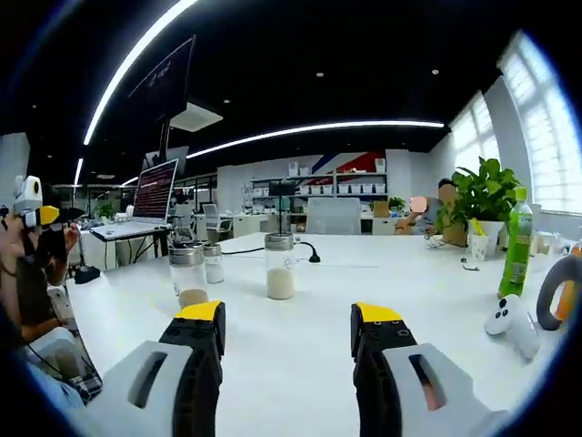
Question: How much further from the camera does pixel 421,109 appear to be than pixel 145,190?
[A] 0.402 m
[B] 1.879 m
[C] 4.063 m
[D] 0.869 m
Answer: B

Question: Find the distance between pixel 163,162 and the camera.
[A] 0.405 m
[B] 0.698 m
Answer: B

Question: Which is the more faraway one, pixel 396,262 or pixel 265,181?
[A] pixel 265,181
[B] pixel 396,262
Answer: A

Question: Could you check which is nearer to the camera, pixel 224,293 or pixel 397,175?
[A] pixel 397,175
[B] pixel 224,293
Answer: B

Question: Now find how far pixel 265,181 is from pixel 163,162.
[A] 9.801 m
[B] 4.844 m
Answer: B

